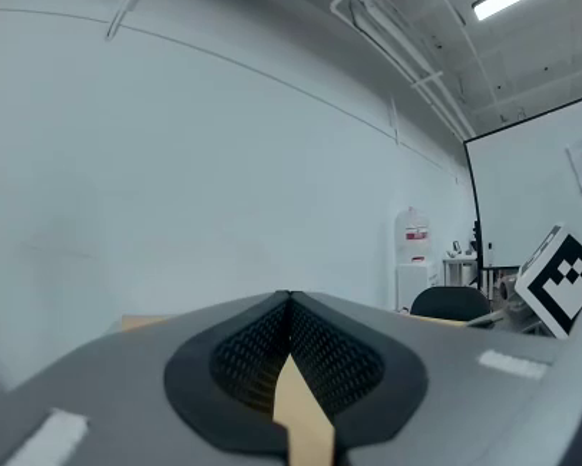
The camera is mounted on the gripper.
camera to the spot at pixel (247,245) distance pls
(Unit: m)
Looks like 0.997 metres.
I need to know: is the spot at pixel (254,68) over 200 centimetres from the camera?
No.
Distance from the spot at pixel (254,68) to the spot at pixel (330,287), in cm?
That's roughly 138.1 centimetres.
